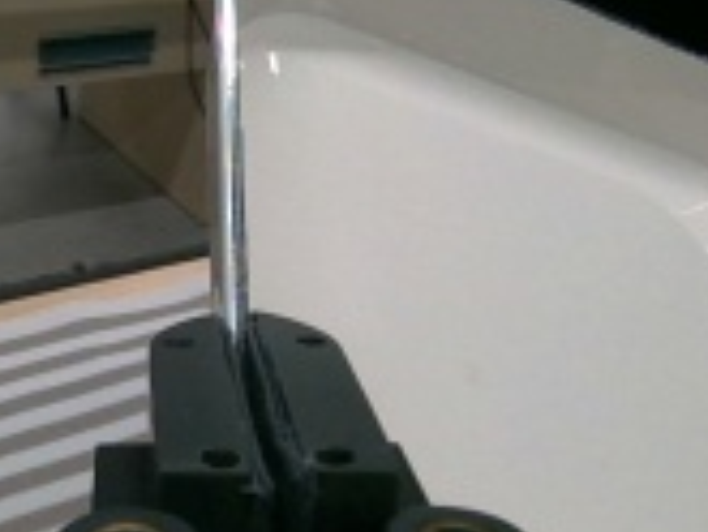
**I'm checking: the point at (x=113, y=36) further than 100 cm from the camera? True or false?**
True

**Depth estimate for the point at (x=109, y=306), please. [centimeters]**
About 48.3 cm from the camera.

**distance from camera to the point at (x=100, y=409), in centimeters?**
41.0 cm from the camera.

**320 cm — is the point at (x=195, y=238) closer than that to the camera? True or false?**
True

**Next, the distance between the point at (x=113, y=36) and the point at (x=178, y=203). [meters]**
I get 0.430 m.

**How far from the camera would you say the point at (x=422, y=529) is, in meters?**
Estimated at 0.074 m.

